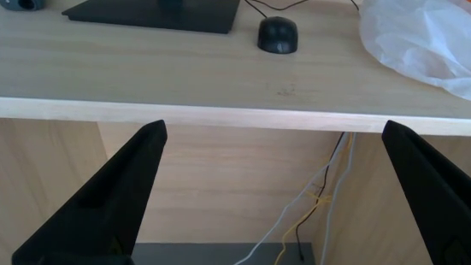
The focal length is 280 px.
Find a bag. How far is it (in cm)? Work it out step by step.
Location: (458, 49)
Opposite edges: (432, 84), (464, 0)
Size in the image = √((464 − 432)² + (84 − 0)²) = 90 px
Physical size ≈ 8.6 cm
Depth = focal length × physical size ÷ size in the image = 280 × 8.6 ÷ 90 = 26.8 cm
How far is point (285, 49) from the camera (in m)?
0.337
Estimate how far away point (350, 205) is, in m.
0.789
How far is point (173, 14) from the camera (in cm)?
39.9
